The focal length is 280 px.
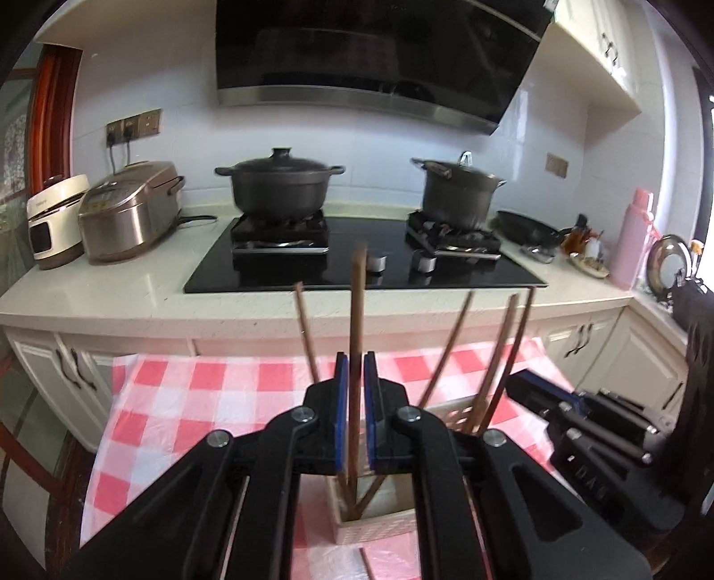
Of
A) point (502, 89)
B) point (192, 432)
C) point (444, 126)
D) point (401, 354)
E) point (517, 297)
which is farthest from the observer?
point (444, 126)

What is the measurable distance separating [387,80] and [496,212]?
2.374 ft

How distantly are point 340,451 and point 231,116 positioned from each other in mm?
956

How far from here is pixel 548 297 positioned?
0.533 m

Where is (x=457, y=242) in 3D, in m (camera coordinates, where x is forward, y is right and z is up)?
(0.651, 0.254, 0.130)

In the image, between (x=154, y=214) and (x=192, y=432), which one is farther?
(x=154, y=214)

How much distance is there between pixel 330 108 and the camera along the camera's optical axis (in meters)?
0.742

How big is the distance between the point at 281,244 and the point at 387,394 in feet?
1.737

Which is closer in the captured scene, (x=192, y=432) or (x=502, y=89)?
(x=192, y=432)

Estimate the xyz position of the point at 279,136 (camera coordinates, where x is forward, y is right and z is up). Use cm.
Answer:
(76.0, -24.8, 50.6)

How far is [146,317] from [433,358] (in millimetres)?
498

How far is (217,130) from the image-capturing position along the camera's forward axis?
697 mm

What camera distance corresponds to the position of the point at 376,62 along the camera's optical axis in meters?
0.556

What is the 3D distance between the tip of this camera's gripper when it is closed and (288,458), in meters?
0.071

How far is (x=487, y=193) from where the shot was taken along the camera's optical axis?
605 mm

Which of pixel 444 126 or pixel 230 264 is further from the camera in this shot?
pixel 444 126

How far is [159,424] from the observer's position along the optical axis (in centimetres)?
28.6

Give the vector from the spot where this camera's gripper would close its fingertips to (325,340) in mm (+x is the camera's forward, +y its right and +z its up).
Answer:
(305, -49, -40)

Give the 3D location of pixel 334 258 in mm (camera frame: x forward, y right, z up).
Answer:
(568, -46, 72)

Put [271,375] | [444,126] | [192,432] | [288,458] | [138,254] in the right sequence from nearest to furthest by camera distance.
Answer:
1. [288,458]
2. [192,432]
3. [271,375]
4. [138,254]
5. [444,126]

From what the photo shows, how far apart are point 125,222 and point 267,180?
1.190ft

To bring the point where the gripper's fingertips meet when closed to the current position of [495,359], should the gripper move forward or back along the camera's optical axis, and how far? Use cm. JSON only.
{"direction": "forward", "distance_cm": 7.8}

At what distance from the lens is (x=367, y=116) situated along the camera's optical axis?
0.777 meters

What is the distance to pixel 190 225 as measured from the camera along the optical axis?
2.389 ft

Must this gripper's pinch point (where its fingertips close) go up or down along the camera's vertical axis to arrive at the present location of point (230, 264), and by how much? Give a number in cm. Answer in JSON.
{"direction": "up", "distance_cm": 9.3}

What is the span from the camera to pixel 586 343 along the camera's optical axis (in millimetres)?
707

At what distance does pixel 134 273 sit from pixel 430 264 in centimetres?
62.7
